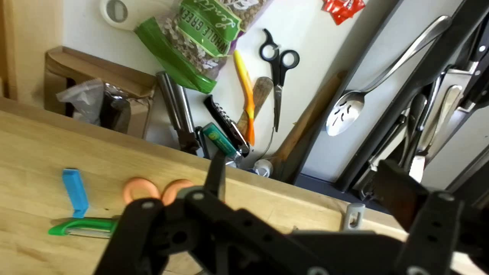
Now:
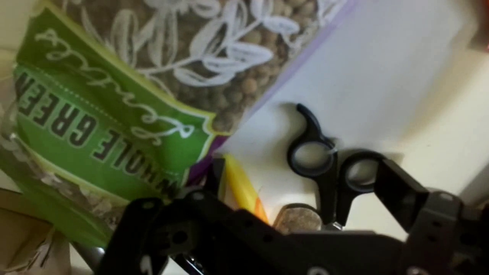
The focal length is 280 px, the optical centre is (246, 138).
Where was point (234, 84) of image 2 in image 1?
[247, 11]
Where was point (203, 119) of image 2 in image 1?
[238, 20]
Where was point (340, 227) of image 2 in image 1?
[281, 87]
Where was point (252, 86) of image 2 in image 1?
[252, 12]
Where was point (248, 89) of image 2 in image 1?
[251, 13]
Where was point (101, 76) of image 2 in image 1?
[211, 6]
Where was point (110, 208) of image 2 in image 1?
[204, 55]
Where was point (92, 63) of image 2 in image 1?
[210, 2]
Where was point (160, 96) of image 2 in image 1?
[228, 12]
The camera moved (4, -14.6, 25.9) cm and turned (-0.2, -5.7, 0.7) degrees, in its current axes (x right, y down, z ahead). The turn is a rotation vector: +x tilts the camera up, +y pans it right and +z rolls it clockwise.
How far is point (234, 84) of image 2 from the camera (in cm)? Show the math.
Match in image 1: (247, 11)
Lens distortion: small
Corrected for the turn = (247, 11) rotated by (0.2, 5.7, -0.7) degrees = (273, 9)
Parallax in y = 9 − 84 = -75 px
Pixels from centre = 9 − 138 = -129 px
Depth = (focal length × move down − pixels from centre × move ahead) ÷ parallax = (280 × (-14.6) − (-129) × 25.9) ÷ (-75) = (-4088 − (-3341.1)) ÷ (-75) = -746.9 ÷ (-75) = 10.0 cm
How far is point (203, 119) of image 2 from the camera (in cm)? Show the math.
Match in image 1: (238, 20)
Lens distortion: small
Corrected for the turn = (238, 20) rotated by (0.2, 5.7, -0.7) degrees = (264, 19)
Parallax in y = 19 − 119 = -100 px
Pixels from centre = 19 − 138 = -119 px
Depth = (focal length × move down − pixels from centre × move ahead) ÷ parallax = (280 × (-14.6) − (-119) × 25.9) ÷ (-100) = (-4088 − (-3082.1)) ÷ (-100) = -1005.9 ÷ (-100) = 10.1 cm
